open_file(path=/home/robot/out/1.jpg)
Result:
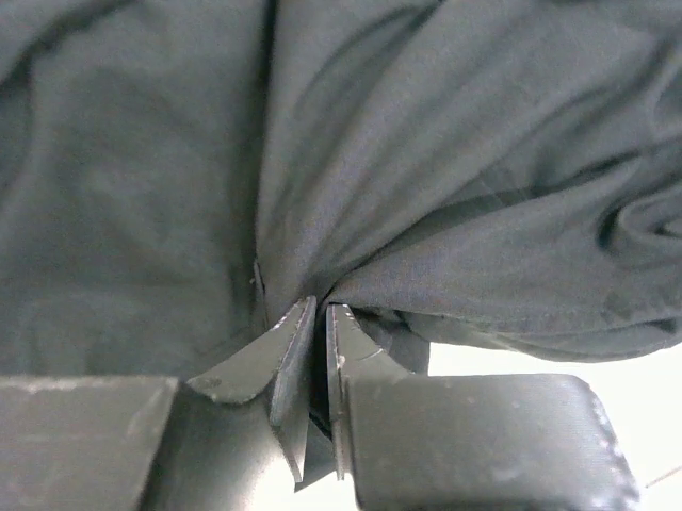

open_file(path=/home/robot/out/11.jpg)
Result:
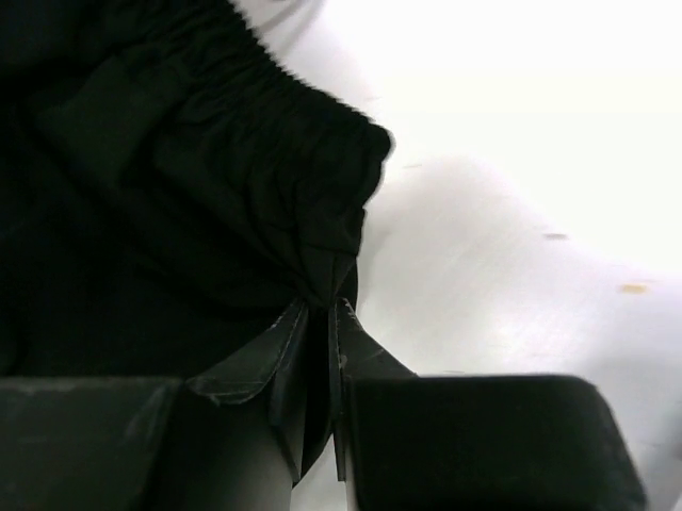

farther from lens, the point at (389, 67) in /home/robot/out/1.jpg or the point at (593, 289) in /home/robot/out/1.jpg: The point at (593, 289) in /home/robot/out/1.jpg.
